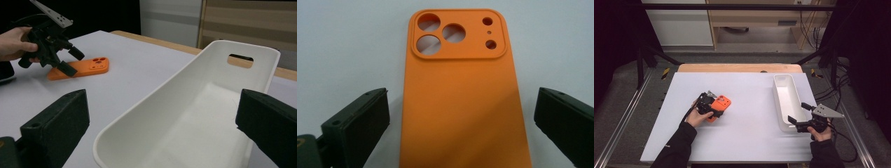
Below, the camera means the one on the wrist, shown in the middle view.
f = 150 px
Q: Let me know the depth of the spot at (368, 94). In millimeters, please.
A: Approx. 78 millimeters
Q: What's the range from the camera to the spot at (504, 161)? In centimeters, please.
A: Approx. 7.9 centimeters
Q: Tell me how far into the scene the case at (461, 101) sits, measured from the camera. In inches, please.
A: Approx. 3.8 inches
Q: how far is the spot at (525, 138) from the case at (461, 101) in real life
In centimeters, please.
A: Approx. 4.1 centimeters
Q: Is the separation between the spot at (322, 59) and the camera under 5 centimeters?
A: No
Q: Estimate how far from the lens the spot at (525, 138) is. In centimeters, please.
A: Approx. 8.5 centimeters
